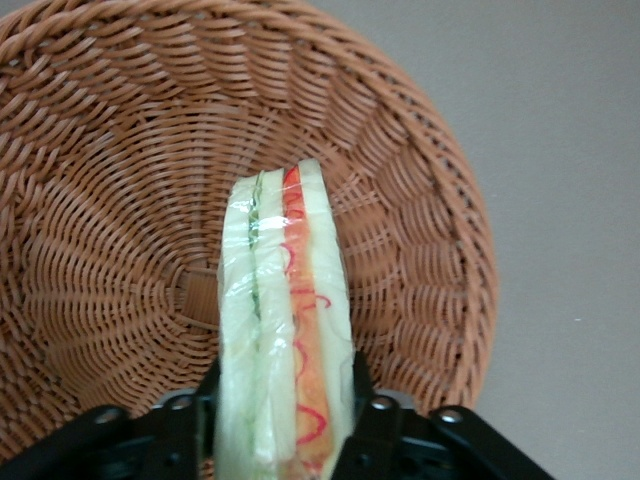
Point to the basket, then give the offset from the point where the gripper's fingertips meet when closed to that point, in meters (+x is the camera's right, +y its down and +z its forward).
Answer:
[119,200], offset (-0.102, -0.077, 0.053)

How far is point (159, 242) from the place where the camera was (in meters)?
0.220

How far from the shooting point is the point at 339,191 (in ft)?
0.695

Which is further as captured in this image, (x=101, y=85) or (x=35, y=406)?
(x=35, y=406)

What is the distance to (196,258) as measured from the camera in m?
0.221

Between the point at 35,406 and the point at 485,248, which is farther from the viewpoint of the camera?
the point at 35,406

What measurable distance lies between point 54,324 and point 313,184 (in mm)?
171

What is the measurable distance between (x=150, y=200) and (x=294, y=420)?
0.494 feet

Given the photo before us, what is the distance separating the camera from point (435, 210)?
182 millimetres

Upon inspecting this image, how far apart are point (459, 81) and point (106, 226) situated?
8.41 inches

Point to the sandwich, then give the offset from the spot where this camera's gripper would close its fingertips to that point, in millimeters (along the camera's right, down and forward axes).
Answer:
(285, 300), offset (-1, -32, -22)

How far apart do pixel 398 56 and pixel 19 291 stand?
248 mm

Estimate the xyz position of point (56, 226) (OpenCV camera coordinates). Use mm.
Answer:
(-148, -10, 214)

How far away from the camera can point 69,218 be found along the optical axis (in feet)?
0.705

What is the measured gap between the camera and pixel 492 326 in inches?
7.04

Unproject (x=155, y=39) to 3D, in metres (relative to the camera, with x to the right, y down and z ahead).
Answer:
(-0.078, -0.096, 0.179)

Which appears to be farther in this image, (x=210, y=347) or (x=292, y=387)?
(x=210, y=347)

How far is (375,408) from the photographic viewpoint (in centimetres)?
11.3

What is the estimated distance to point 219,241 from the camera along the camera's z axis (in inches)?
8.60
